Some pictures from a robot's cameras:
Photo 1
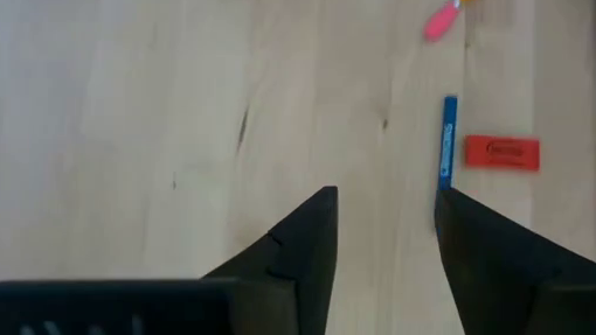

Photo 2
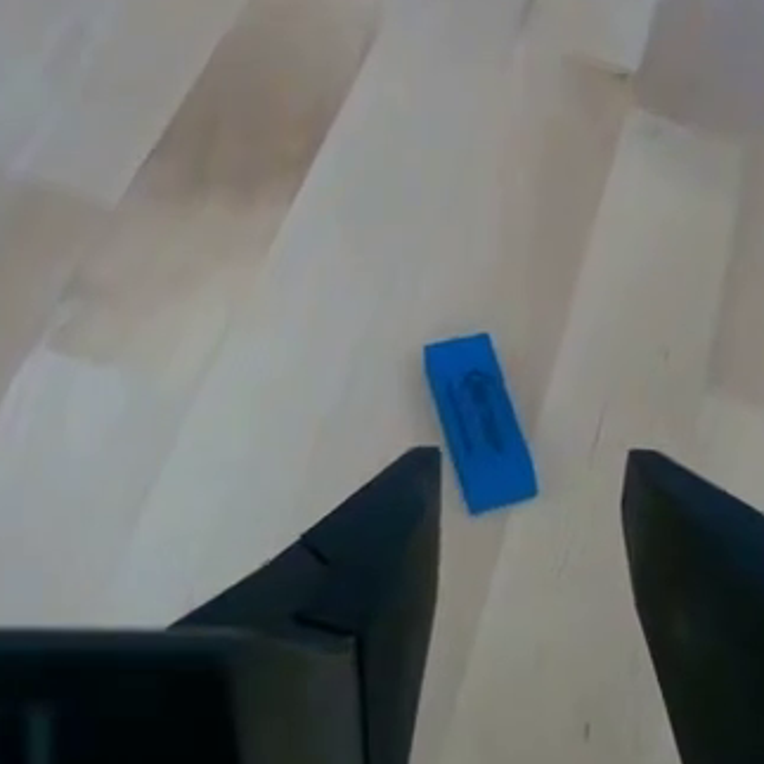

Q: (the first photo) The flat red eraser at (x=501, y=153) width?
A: 0.021 meters
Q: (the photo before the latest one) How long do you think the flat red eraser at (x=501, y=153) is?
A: 0.050 meters
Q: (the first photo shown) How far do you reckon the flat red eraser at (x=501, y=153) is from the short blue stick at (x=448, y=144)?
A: 0.034 meters
